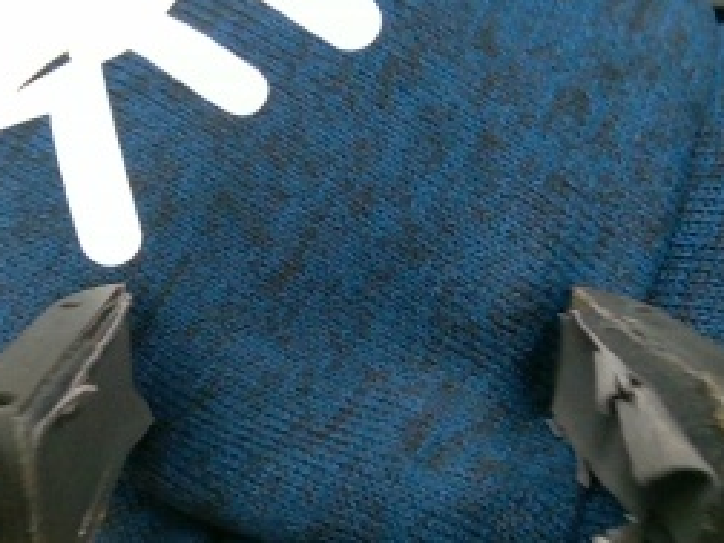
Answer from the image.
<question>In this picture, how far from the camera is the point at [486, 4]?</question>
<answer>Roughly 146 millimetres.</answer>
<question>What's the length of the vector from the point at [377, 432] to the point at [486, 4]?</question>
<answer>Straight line: 102 millimetres.</answer>
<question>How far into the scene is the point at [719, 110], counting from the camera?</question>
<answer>Close to 141 millimetres.</answer>
